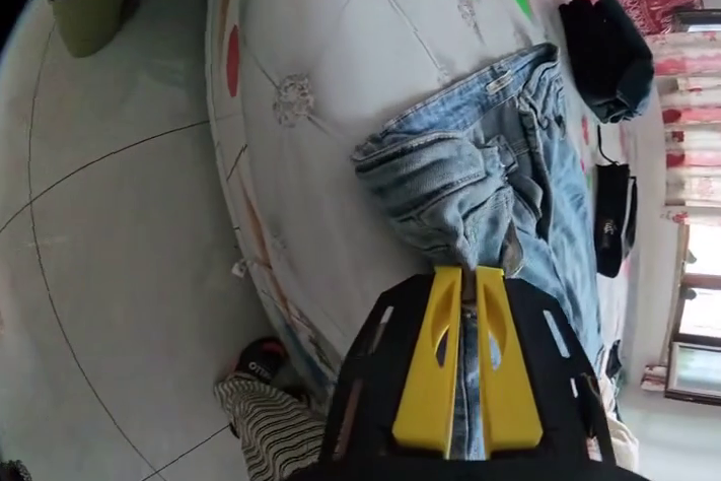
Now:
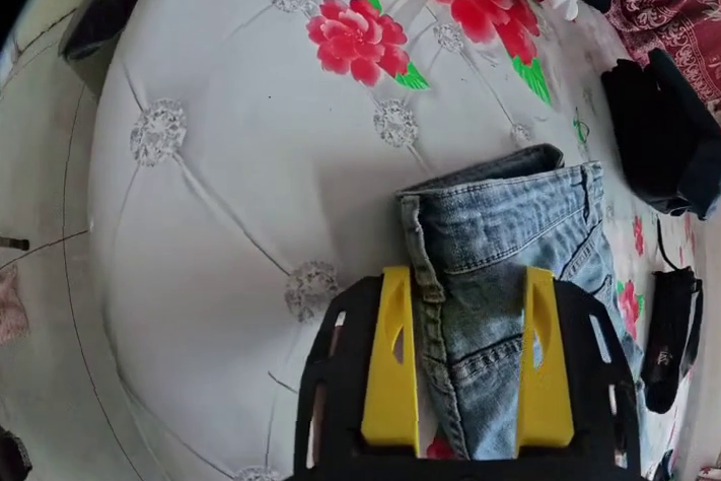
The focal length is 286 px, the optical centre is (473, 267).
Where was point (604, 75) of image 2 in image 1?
[561, 6]
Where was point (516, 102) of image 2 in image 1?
[515, 16]
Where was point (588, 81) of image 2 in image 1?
[551, 9]
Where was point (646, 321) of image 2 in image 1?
[593, 205]
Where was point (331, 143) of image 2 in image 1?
[444, 13]
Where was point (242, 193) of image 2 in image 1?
[413, 21]
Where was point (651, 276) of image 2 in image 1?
[595, 168]
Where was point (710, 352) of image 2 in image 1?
[644, 260]
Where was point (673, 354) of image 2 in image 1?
[617, 226]
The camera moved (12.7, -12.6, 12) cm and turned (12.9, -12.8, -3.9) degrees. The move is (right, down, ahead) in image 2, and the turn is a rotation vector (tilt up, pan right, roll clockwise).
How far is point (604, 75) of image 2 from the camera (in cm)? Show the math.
Same point in image 1: (561, 6)
Lens distortion: too large to triangulate
Estimated depth ≈ 48.1 cm
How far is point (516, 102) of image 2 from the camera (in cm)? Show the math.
Same point in image 1: (515, 16)
Lens distortion: too large to triangulate
Estimated depth ≈ 27.8 cm
